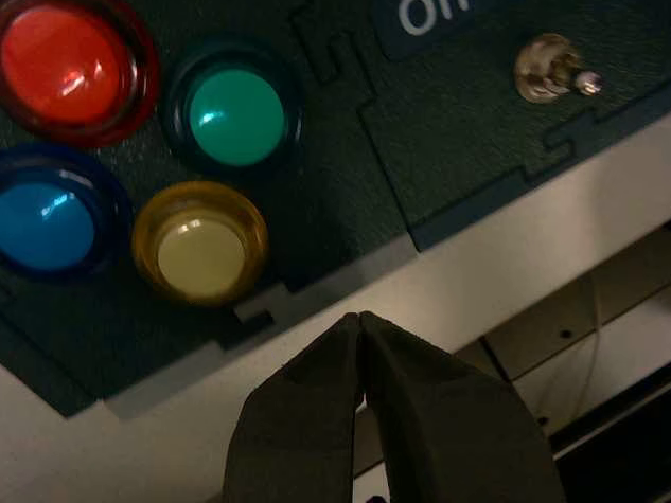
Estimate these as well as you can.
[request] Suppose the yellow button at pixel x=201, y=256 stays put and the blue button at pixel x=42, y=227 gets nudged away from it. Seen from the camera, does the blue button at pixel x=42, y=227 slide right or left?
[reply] Left
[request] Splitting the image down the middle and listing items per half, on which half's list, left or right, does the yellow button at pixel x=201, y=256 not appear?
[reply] Right
